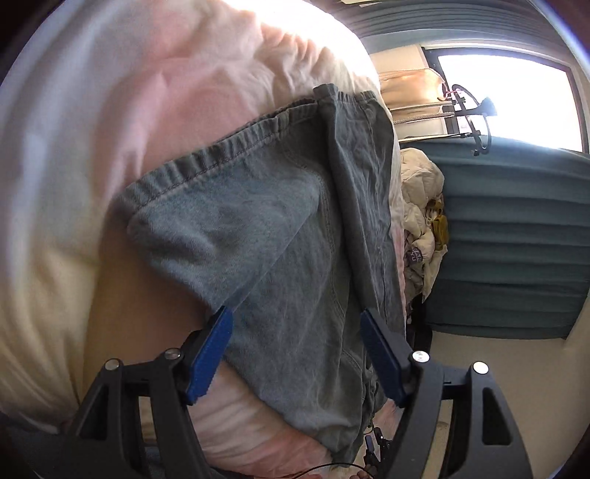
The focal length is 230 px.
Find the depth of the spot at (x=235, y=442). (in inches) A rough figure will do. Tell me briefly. 6 inches.
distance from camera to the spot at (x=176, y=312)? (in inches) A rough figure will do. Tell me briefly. 5 inches.
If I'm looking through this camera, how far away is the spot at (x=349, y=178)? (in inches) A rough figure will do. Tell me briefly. I'd say 9 inches.
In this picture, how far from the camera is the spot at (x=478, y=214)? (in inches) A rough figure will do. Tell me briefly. Maybe 45 inches.
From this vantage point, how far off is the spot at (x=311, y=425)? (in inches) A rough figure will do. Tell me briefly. Approximately 10 inches.
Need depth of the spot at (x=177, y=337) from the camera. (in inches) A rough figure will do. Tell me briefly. About 5 inches from the camera.
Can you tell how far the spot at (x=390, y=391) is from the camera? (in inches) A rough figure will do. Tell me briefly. 3 inches, roughly.
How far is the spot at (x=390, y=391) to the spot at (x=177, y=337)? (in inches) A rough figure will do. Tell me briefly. I'd say 5 inches.
